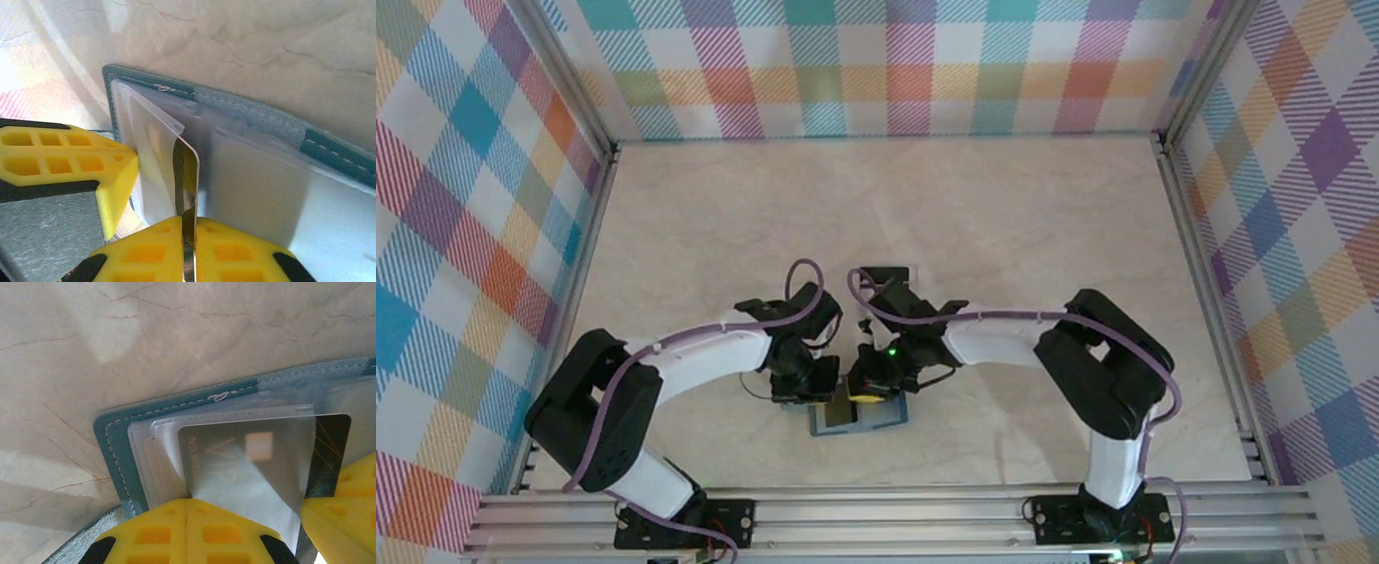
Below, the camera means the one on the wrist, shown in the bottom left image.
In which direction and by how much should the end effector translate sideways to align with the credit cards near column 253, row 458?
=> right by 2.4 centimeters
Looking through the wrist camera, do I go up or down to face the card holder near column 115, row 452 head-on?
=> up
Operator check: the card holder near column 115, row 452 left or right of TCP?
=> left
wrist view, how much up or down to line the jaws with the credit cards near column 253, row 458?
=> up by 2.5 centimeters
